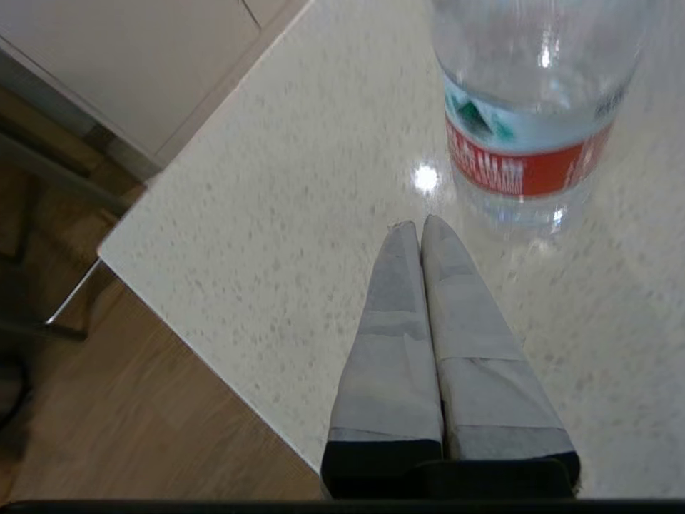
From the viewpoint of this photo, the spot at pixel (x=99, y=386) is 135 cm away.
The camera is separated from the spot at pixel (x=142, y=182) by 155 cm.
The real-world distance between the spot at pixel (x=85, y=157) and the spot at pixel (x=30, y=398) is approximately 78 cm.
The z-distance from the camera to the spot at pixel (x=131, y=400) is 130 cm.
